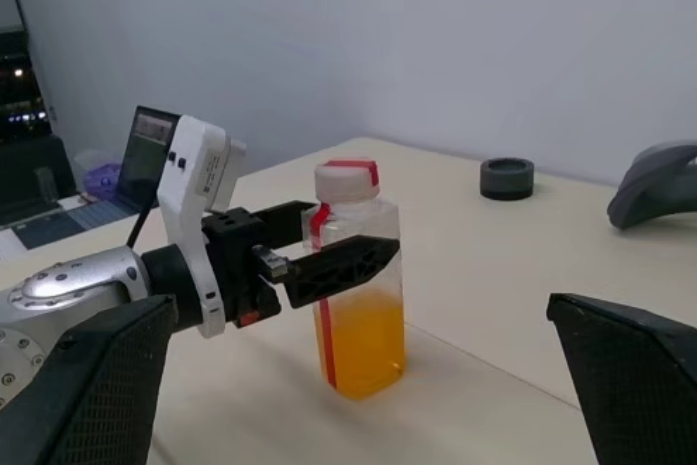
the bottle z-depth (mm):
357
estimated width of the white cap (mm):
36
